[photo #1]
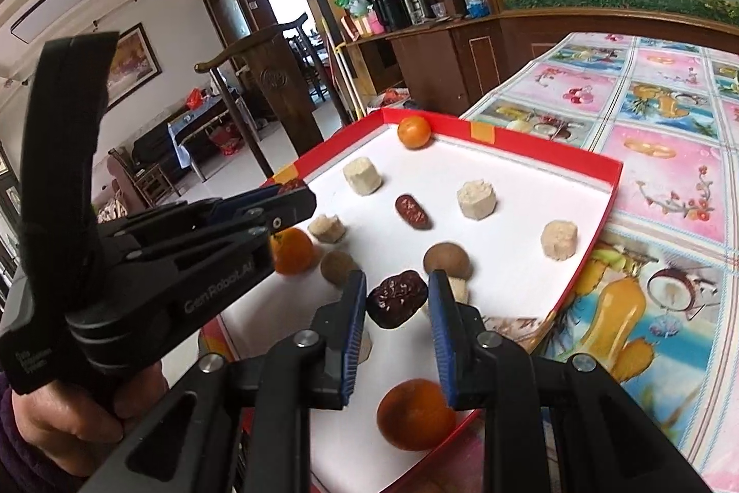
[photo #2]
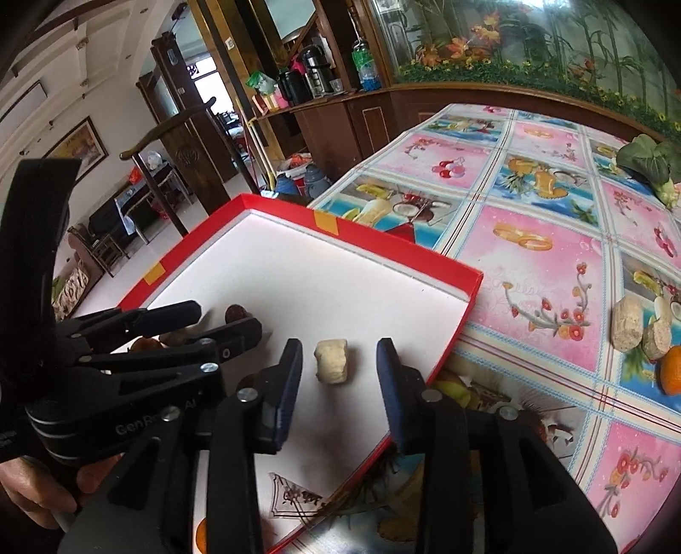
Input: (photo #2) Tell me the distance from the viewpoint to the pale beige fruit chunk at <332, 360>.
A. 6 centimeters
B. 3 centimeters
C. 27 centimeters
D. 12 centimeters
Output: D
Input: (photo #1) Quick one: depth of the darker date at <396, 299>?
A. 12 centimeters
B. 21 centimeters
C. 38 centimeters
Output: A
